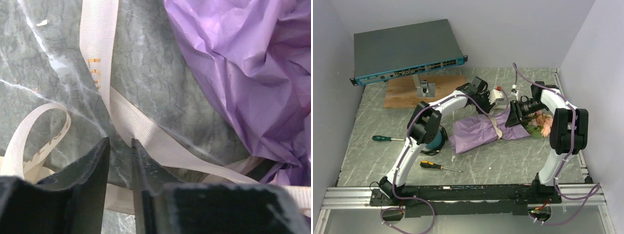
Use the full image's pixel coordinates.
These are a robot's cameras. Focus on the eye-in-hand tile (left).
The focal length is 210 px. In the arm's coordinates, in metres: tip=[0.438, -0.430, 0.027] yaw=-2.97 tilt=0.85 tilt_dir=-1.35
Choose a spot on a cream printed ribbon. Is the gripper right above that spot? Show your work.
Cream printed ribbon: pixel (99, 39)
Spot straight below the gripper: (120, 141)
Gap right in the image ≈ -0.015 m
Gap up in the image ≈ 0.073 m
Image right, in the arm's axes = (cos(yaw), sin(yaw)) = (cos(-2.97), sin(-2.97)) = (-0.985, -0.171)
Image up, in the arm's axes = (-sin(yaw), cos(yaw)) = (0.171, -0.985)
Move = gap right · image right + gap up · image up = -0.015 · (-0.985, -0.171) + 0.073 · (0.171, -0.985) = (0.027, -0.069) m
Target = tip + move = (0.438, -0.430) + (0.027, -0.069) = (0.465, -0.499) m
Distance to move = √(0.027² + (-0.069)²) = 0.074 m
Lined up (within 0.02 m)? 0.074 ≥ 0.02, so no
